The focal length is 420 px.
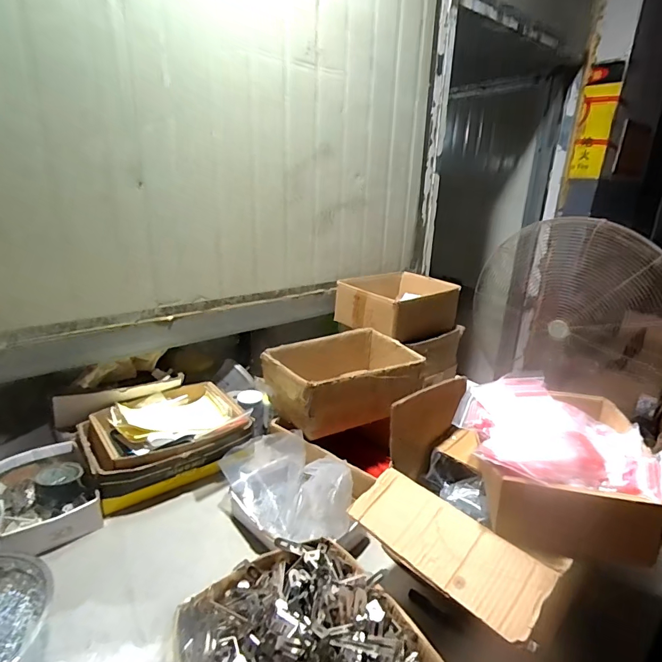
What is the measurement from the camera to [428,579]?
1.919 feet

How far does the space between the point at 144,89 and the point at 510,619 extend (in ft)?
3.57

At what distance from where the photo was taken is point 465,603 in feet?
1.80

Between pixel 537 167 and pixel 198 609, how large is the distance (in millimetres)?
2272

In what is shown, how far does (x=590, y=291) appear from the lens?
1.46m

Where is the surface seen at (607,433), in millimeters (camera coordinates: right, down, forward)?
(441, 164, 677)

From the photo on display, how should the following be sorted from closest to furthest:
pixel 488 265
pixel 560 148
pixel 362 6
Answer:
pixel 362 6 < pixel 560 148 < pixel 488 265

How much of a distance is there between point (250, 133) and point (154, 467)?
2.573ft

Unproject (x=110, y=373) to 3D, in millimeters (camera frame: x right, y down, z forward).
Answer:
(-511, 99, 985)

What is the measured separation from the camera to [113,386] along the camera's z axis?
3.365 feet

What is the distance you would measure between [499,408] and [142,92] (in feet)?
3.01

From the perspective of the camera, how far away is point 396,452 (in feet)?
2.46

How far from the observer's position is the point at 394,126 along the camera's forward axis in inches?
51.57

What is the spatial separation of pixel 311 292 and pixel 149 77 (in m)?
0.66

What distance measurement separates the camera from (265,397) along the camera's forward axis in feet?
3.59

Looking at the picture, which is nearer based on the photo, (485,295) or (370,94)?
(370,94)

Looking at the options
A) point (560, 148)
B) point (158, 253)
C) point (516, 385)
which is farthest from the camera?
point (560, 148)

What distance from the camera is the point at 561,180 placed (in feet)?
6.83

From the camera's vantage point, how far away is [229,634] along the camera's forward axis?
54.0 cm

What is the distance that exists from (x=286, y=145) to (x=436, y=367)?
0.74 meters

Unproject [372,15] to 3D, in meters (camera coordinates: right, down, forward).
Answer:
(0.113, -0.860, 1.159)

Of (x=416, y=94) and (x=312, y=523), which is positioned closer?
(x=312, y=523)

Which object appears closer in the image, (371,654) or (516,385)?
(371,654)
